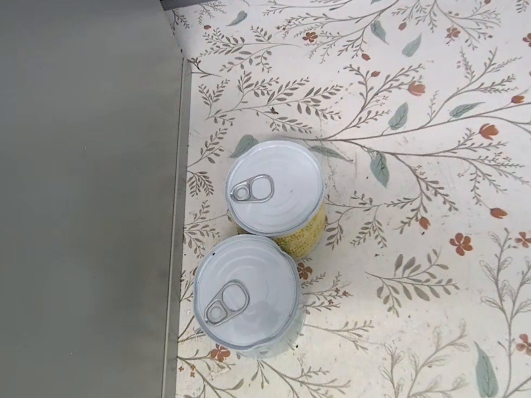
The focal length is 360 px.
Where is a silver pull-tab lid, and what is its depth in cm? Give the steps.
Position in the image: (246, 192)
Endpoints: (230, 188), (274, 187)
Size in the image = sqrt((274 - 230)^2 + (188 - 187)^2) = 44 px
Real size: about 3.3 cm
Distance from the camera = focal length * real size / size in the image = 360 * 3.3 / 44 = 27.0 cm
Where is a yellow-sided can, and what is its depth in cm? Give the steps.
Position in the image: (275, 178)
Endpoints: (258, 234), (306, 148)
Size in the image = sqrt((306 - 258)^2 + (234 - 148)^2) = 98 px
Real size: about 7.2 cm
Distance from the camera = focal length * real size / size in the image = 360 * 7.2 / 98 = 26.4 cm
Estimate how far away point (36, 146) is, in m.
0.167
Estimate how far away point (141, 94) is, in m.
0.285
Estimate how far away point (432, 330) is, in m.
0.273
